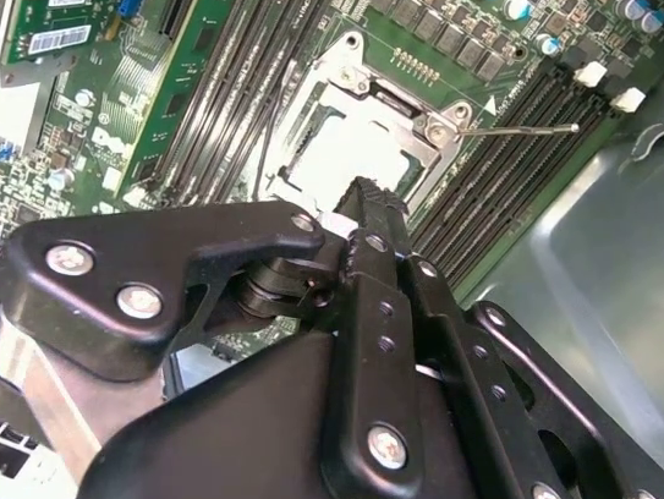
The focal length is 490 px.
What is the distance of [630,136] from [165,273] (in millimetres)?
208

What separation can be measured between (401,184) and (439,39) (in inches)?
2.49

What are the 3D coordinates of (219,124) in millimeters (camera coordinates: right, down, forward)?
(-51, -57, 219)

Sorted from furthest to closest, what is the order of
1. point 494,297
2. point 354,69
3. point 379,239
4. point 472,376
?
point 494,297 → point 354,69 → point 379,239 → point 472,376

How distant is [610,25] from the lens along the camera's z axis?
19.0 cm

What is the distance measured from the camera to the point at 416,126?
0.699 ft

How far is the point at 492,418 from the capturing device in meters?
0.076

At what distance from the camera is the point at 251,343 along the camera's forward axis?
0.287m

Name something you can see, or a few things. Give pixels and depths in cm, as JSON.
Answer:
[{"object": "lever", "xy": [516, 131], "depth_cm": 20.8}]

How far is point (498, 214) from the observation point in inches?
9.24

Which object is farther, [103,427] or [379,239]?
[379,239]

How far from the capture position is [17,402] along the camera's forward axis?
7.5cm

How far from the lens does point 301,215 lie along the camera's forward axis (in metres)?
0.116

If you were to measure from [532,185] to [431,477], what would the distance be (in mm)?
183

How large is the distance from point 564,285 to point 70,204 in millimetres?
239

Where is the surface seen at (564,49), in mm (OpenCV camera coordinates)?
(95, -82, 195)

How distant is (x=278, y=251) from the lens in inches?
4.05
